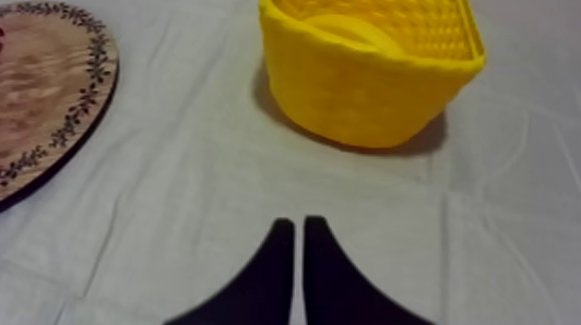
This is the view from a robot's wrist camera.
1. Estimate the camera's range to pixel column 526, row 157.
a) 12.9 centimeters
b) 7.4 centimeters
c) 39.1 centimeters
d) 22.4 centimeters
c)
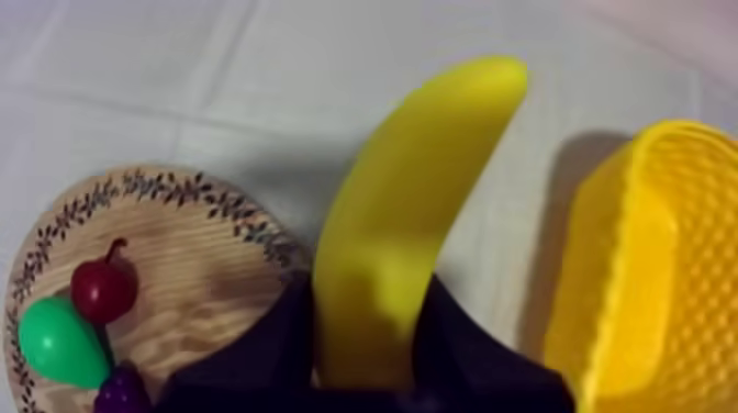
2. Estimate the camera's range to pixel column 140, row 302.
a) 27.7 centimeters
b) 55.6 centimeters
a)
